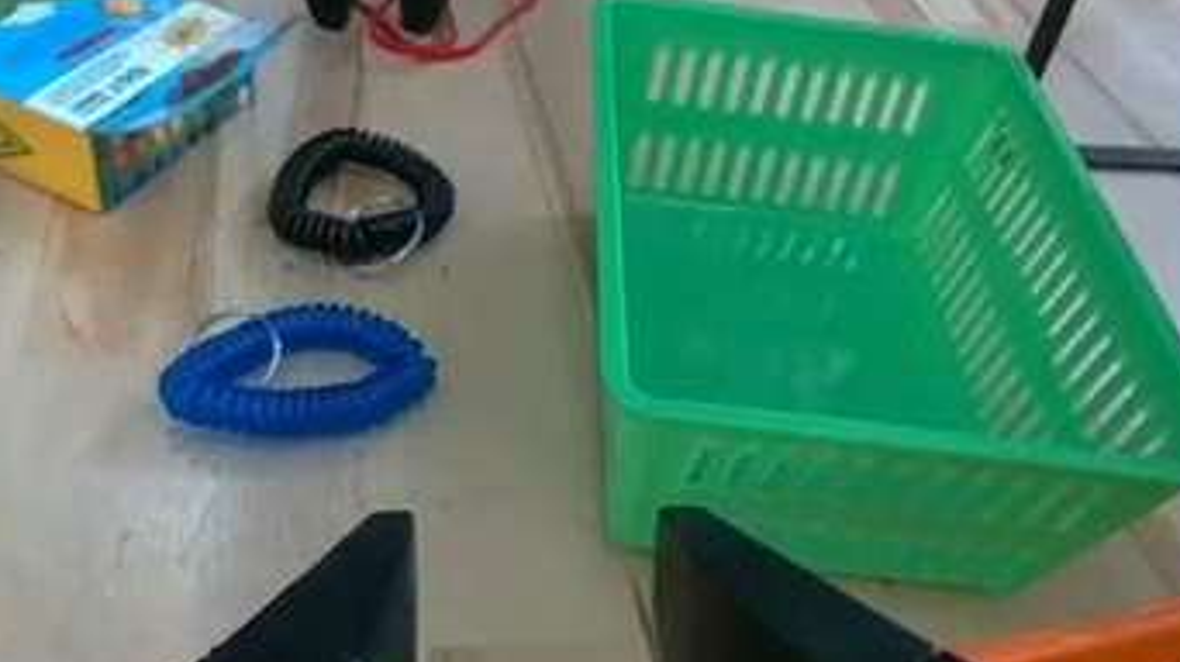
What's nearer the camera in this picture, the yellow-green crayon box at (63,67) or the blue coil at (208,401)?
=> The blue coil
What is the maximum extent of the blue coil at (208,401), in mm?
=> 60 millimetres
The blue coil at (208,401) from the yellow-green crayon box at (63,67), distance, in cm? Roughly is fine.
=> 11 centimetres
